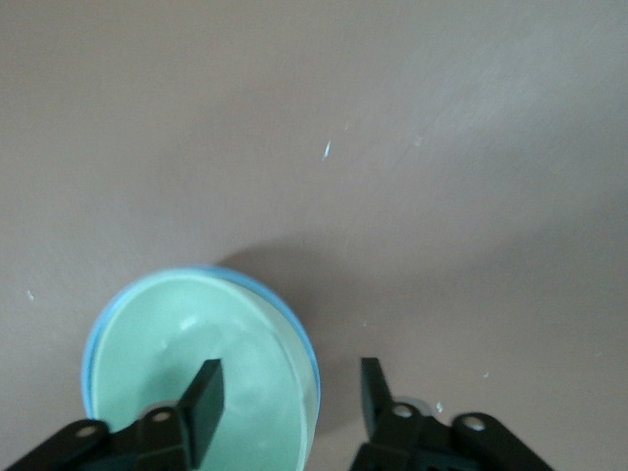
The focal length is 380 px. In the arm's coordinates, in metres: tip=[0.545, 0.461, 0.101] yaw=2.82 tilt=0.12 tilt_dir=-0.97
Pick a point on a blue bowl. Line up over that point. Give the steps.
Blue bowl: pixel (294, 319)
Where the gripper would land: (299, 355)
Error right in the image ≈ -0.007 m
Error up in the image ≈ 0.009 m
Image right, in the arm's axes = (cos(yaw), sin(yaw)) = (cos(2.82), sin(2.82)) = (-0.949, 0.316)
Image up, in the arm's axes = (-sin(yaw), cos(yaw)) = (-0.316, -0.949)
Move = error right × image right + error up × image up = -0.007 × (-0.949, 0.316) + 0.009 × (-0.316, -0.949) = (0.004, -0.011) m
Goal = tip + move = (0.545, 0.461) + (0.004, -0.011) = (0.549, 0.450) m
Length of the move = √(0.004² + (-0.011)²) = 0.012 m
Lined up before the move (within 0.02 m)? 0.012 < 0.02, so yes
